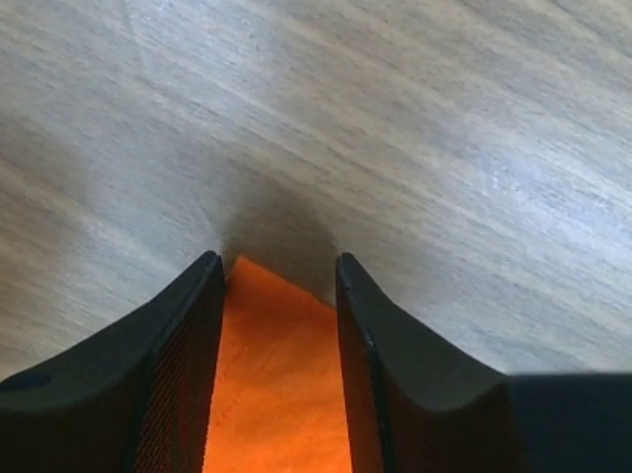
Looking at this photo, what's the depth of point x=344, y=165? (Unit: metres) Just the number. 0.150
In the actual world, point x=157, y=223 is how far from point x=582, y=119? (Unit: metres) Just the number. 0.107
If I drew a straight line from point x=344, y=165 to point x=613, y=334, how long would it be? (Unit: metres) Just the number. 0.082
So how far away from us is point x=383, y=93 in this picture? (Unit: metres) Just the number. 0.145
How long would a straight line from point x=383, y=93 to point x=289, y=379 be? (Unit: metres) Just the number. 0.078
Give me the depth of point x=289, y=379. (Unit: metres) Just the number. 0.165
